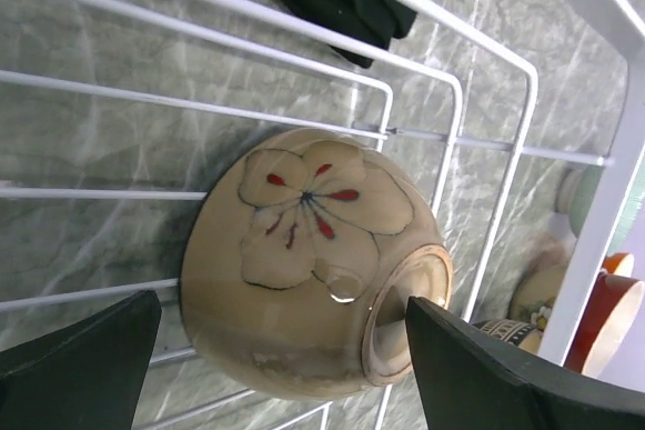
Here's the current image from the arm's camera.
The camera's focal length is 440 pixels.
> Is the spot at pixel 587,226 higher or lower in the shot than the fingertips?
higher
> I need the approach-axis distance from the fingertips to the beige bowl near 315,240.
0.8 cm
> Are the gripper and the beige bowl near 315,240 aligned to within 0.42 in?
no
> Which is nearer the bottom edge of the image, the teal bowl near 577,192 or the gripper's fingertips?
the gripper's fingertips
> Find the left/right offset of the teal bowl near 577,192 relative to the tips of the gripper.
27.9 cm right
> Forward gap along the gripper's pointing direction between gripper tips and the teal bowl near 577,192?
23.8 cm
